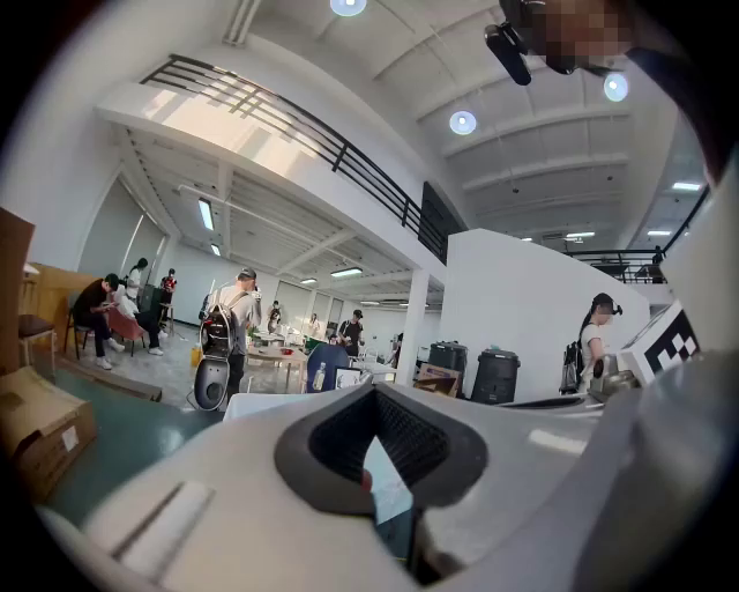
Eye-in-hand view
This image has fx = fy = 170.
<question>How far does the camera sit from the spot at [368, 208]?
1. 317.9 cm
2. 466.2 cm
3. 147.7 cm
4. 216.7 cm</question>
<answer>4</answer>
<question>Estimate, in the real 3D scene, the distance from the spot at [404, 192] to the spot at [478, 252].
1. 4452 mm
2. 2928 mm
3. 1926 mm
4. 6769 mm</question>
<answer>3</answer>
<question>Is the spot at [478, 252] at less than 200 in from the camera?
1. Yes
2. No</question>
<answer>1</answer>
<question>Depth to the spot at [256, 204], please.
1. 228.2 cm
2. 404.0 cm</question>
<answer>1</answer>
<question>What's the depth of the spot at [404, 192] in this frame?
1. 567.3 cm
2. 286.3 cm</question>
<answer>2</answer>
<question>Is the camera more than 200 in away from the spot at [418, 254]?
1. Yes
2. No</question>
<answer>2</answer>
